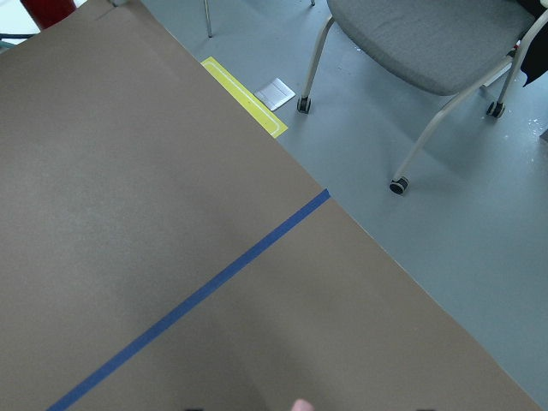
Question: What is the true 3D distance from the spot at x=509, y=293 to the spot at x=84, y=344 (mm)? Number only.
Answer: 1240

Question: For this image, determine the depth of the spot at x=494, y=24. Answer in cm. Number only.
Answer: 104.5

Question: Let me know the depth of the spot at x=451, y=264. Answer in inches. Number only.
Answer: 49.0

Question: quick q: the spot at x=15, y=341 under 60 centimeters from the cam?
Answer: Yes.

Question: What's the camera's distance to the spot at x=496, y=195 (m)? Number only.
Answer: 1.340

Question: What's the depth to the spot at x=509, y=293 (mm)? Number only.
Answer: 1206

